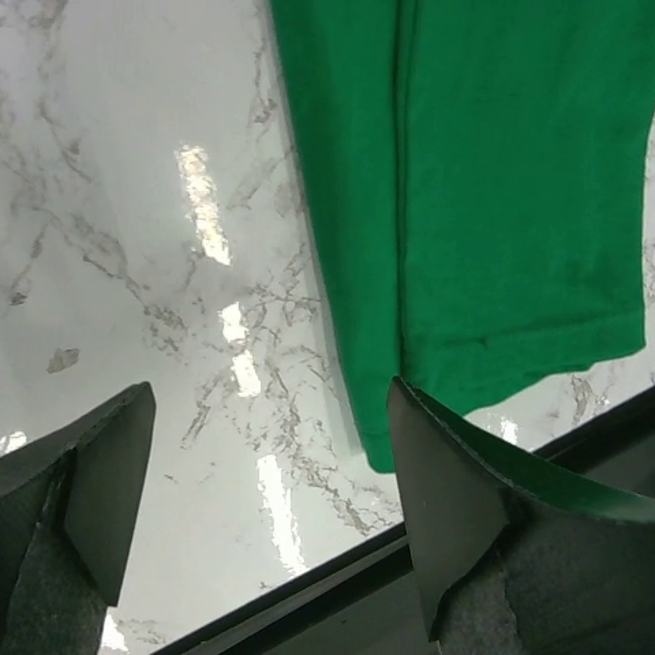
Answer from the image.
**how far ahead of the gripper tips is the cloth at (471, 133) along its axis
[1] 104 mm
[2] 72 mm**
1

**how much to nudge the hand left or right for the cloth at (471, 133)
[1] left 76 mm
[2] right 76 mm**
2

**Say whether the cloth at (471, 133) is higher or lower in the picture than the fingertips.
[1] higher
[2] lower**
1

